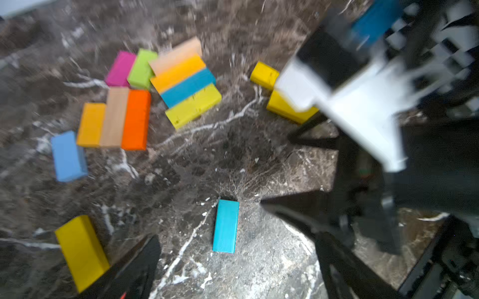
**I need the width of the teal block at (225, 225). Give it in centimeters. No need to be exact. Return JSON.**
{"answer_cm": 3}

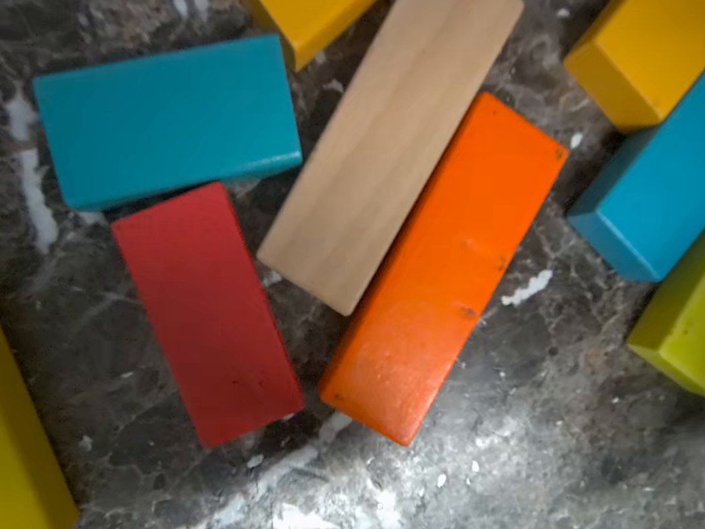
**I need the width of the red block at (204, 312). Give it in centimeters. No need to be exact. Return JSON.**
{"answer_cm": 3}

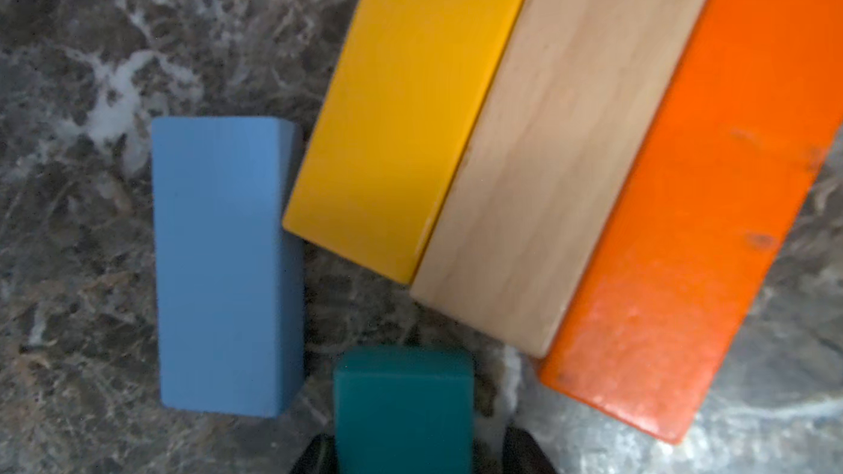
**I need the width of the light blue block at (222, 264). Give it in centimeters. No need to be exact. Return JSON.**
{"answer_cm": 3}

